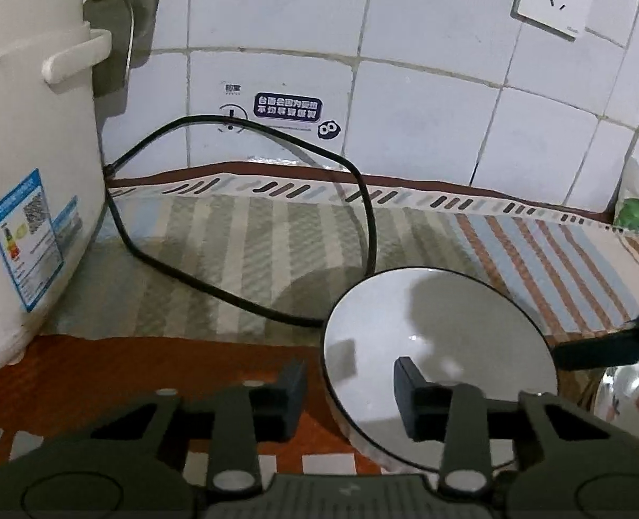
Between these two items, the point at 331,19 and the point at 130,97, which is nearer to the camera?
the point at 331,19

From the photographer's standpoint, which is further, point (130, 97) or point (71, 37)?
point (130, 97)

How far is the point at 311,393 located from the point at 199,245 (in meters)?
0.146

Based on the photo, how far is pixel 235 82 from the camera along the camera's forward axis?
330 millimetres

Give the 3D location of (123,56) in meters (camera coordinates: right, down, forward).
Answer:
(-0.159, -0.162, 0.259)

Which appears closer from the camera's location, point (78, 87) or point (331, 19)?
point (78, 87)

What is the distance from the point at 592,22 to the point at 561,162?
18.1 cm

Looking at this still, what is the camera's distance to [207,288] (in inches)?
10.16

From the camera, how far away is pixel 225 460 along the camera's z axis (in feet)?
0.215

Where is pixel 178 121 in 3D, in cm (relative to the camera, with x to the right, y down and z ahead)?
(-13.5, -13.2, 34.4)

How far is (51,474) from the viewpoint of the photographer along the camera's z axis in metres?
0.052

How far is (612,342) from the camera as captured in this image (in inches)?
6.36

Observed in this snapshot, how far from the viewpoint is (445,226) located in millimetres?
358

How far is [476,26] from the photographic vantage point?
304 mm

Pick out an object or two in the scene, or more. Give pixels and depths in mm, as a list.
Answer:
- tiled wall (422, 53): 322 mm

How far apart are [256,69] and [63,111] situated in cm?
18.5

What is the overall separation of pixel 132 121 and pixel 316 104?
180 mm

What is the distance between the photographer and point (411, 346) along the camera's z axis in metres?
0.205
